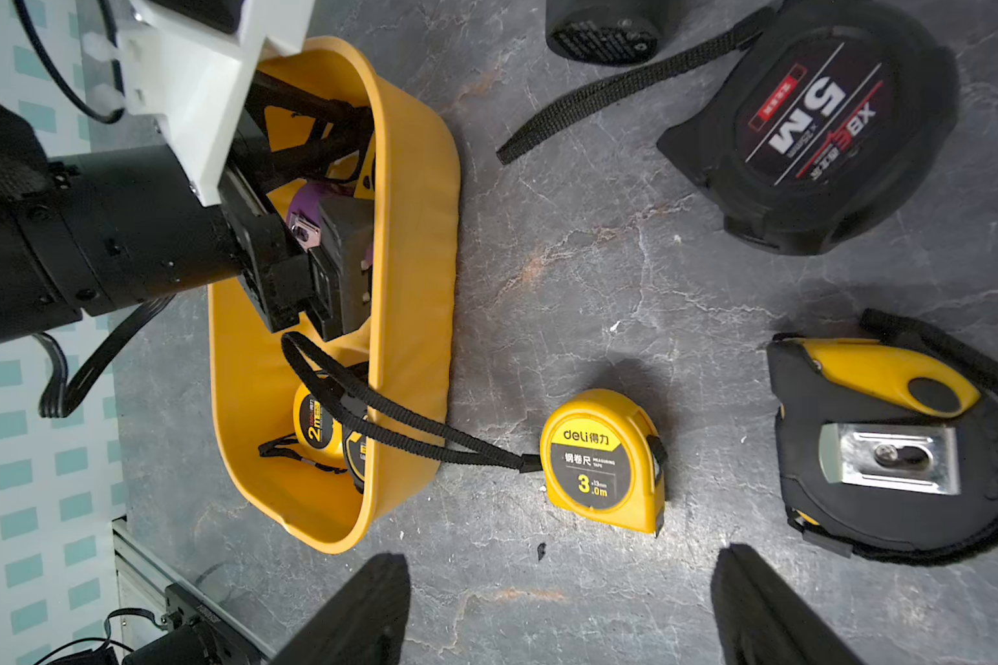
Does the loose tape measure located at (604, 463) appear on the left or right relative to the tool tip?
A. left B. right

B

tcp to the loose tape measure located at (604, 463) along the approach axis, how far
A. 4.1 centimetres B. 37.4 centimetres C. 17.9 centimetres D. 8.6 centimetres

D

